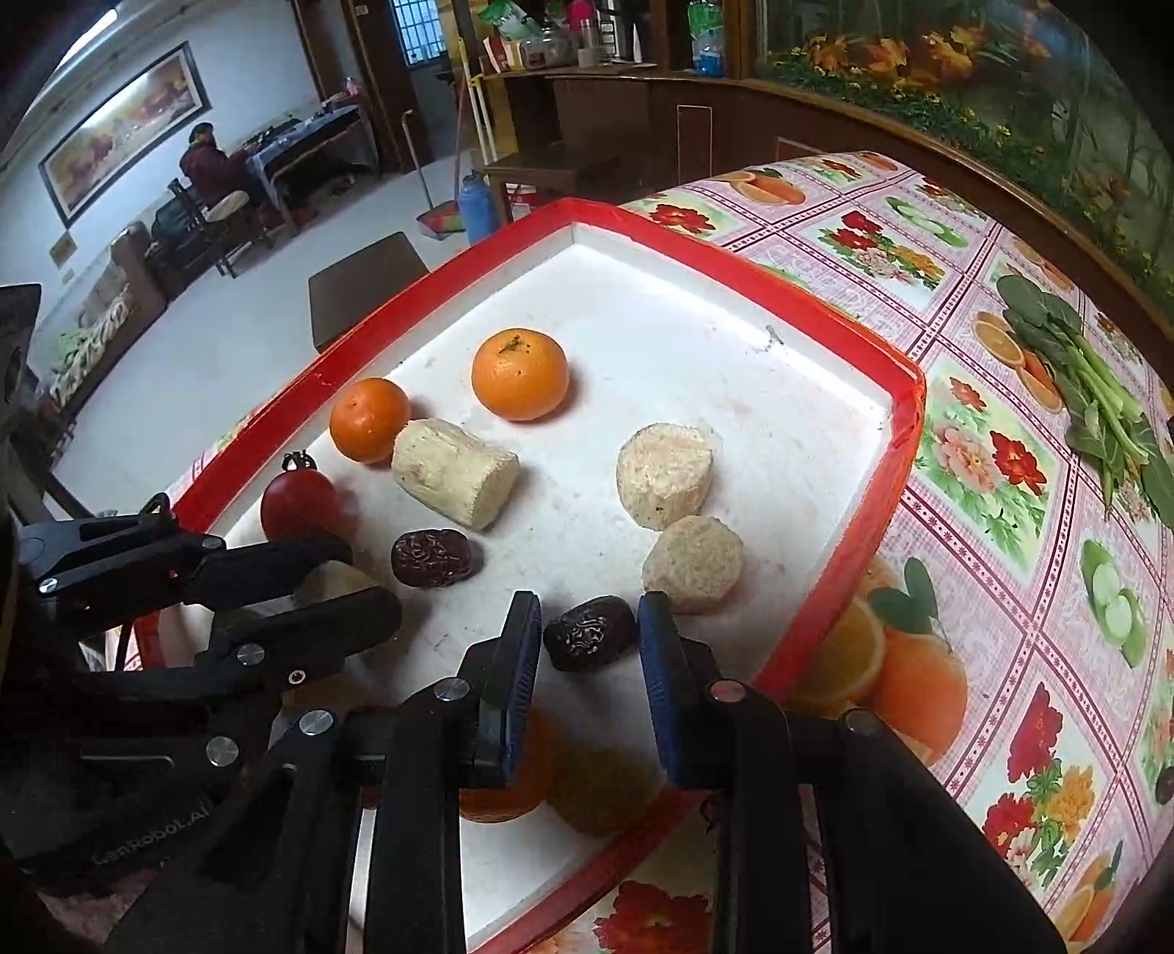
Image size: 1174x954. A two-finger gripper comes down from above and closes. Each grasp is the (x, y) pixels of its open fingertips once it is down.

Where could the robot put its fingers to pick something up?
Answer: [[381, 487], [519, 548]]

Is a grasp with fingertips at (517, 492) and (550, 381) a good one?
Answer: No

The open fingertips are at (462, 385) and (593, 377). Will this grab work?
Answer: Yes

